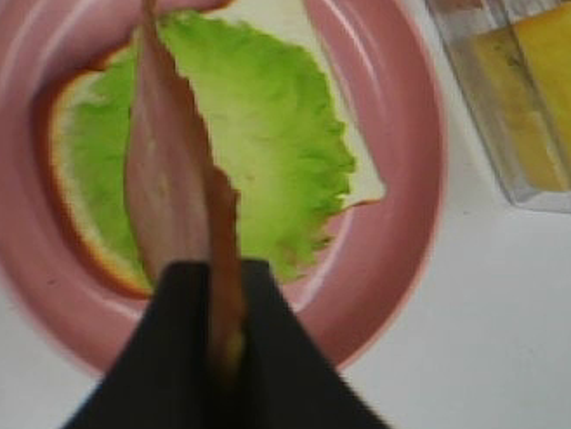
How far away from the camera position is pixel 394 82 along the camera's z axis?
0.39m

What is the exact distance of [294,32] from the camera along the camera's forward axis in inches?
14.33

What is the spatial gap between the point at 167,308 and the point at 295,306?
27.4 centimetres

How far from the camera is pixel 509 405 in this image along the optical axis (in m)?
0.43

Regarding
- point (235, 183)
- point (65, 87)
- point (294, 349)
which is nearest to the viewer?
point (294, 349)

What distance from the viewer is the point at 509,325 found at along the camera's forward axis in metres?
0.44

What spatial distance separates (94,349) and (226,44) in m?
0.13

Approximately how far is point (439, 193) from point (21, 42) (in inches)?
7.45

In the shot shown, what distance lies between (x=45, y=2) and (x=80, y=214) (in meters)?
0.09

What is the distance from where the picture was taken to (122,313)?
1.111 ft

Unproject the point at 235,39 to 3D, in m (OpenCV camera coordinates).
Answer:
(-0.020, -0.072, 0.347)

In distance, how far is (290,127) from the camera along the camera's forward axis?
0.36m

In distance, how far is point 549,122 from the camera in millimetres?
385

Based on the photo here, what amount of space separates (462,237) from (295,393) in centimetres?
35.2

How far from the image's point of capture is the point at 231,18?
0.35 metres

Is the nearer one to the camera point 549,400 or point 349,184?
point 349,184

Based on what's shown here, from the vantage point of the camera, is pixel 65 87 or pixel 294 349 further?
pixel 65 87

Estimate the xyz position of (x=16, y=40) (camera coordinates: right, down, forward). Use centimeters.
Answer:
(-10.5, -6.7, 32.2)

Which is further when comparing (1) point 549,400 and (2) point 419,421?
(1) point 549,400

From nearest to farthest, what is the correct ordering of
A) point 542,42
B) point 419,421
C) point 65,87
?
1. point 65,87
2. point 542,42
3. point 419,421

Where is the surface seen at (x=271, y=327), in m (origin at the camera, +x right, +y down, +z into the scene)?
(-0.002, 0.013, 0.099)

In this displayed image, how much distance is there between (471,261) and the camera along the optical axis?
429mm

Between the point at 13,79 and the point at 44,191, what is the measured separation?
4.6 centimetres
